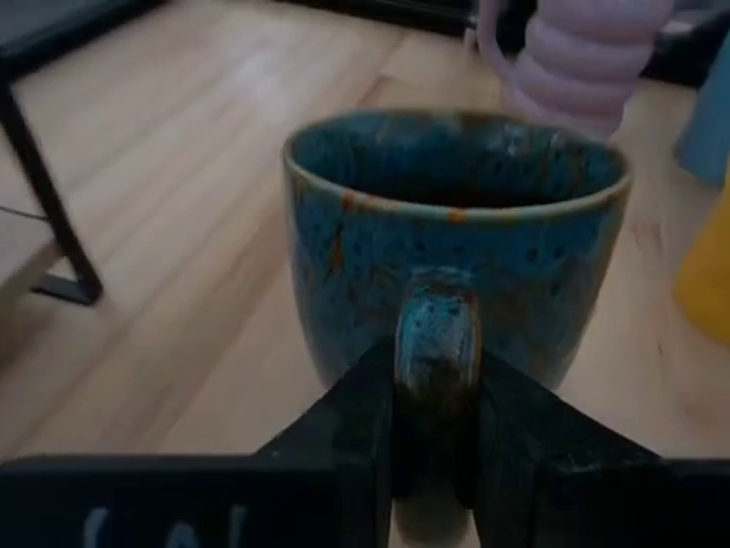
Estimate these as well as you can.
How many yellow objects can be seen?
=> There is one yellow object, partly in view.
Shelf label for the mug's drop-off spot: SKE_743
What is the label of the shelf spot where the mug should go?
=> The mug should go to the spot labelled SKE_743.
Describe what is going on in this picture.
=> A dark gripper is holding a speckled teal mug with rust-brown marks by its handle, above a light wooden surface. Behind it on the right are a pink ridged mug and parts of a blue object and a yellow object. A black metal leg stands on the left.
Less than 10 in from the camera: is that where the spot located at (455, 245) is? Reply YES or NO.
=> YES
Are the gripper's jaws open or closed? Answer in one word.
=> Closed
Pick the farther one: the spot at (694, 215) or the spot at (610, 419).
=> The spot at (694, 215)
